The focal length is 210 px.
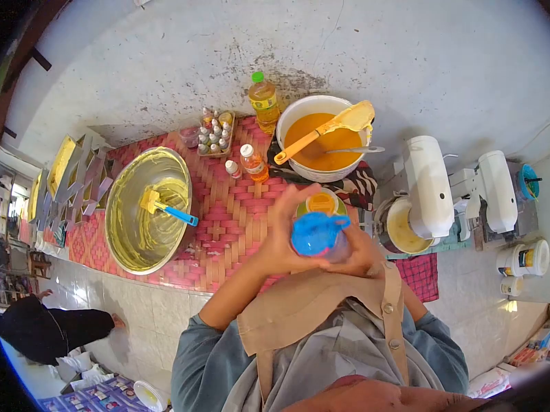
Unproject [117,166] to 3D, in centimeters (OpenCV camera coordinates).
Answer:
(-72.4, -17.4, 75.4)

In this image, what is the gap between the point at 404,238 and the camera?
90.7cm

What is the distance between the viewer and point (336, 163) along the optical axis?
0.593 meters

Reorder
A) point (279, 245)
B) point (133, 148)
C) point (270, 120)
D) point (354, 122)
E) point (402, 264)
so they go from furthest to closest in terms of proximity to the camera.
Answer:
1. point (402, 264)
2. point (133, 148)
3. point (270, 120)
4. point (354, 122)
5. point (279, 245)

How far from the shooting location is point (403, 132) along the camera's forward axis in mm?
768

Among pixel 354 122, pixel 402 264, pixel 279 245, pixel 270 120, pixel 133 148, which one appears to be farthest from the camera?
pixel 402 264

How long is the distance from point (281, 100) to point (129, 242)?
2.378 feet

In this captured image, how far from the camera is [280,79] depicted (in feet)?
1.777

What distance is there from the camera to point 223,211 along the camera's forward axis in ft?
2.121

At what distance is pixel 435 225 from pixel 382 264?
20.15 inches

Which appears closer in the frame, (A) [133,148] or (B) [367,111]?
(B) [367,111]

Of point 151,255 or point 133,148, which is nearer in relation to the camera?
point 151,255

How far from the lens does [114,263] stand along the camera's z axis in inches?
26.80

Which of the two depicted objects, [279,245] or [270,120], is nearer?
[279,245]

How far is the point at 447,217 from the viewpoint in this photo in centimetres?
55.7

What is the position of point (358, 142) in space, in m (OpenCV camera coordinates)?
(0.248, -0.189, 0.575)

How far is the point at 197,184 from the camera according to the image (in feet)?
2.206

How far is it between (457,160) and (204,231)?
1.230m

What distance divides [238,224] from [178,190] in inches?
10.02

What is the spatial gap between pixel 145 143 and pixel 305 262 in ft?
3.014

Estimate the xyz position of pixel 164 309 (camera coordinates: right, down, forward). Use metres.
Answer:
(-0.897, 0.821, 1.365)

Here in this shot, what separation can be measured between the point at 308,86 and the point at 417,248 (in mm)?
806

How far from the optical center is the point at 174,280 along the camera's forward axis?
62.2 cm
